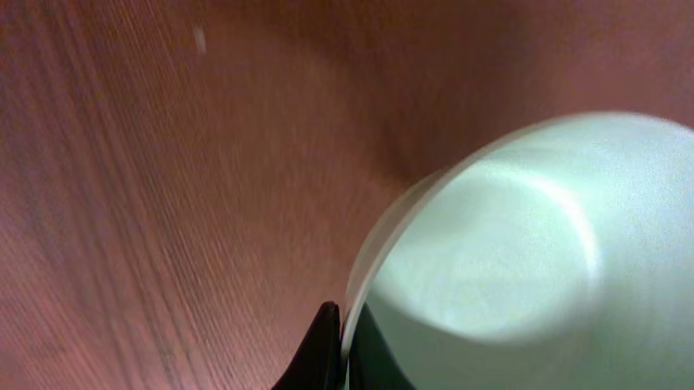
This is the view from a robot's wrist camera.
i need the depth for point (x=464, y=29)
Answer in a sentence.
The depth is 197 mm.

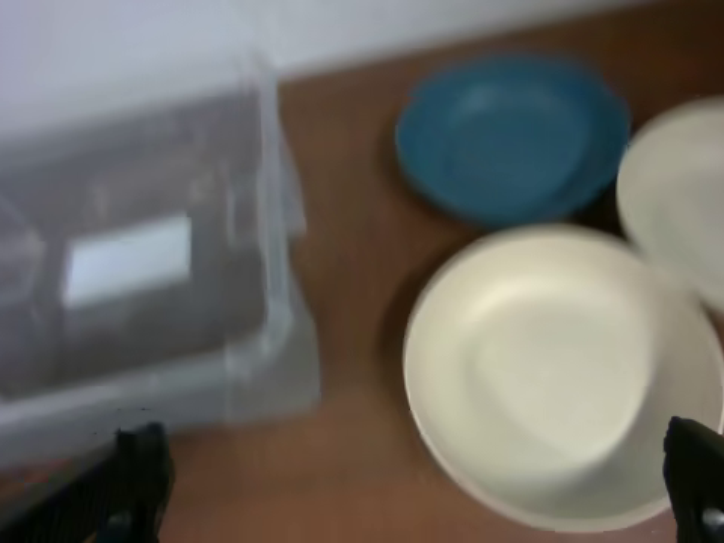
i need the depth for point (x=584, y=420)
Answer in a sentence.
The depth is 328 mm.

